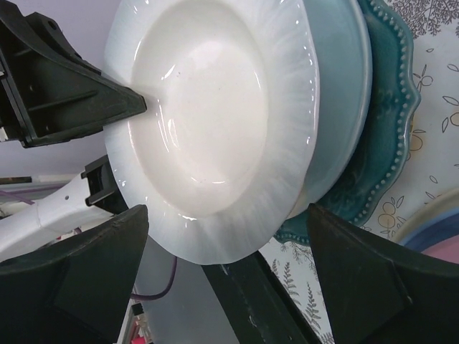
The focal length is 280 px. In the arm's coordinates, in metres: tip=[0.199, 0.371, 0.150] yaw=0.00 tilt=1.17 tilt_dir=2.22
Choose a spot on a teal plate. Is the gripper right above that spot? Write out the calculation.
Teal plate: pixel (375, 166)
Where the gripper would land: (232, 210)
Offset right in the image ≈ 0.032 m
Offset up in the image ≈ 0.024 m
Image right, in the arm's axes = (cos(yaw), sin(yaw)) = (cos(0.00), sin(0.00)) = (1.000, 0.000)
Image up, in the arm's axes = (-sin(yaw), cos(yaw)) = (0.000, 1.000)
Move = offset right × image right + offset up × image up = 0.032 × (1.000, 0.000) + 0.024 × (0.000, 1.000) = (0.032, 0.024) m
Goal = tip + move = (0.199, 0.371) + (0.032, 0.024) = (0.231, 0.395) m
Distance to move = √(0.032² + 0.024²) = 0.040 m
Lined up (within 0.02 m)? 0.040 ≥ 0.02, so no
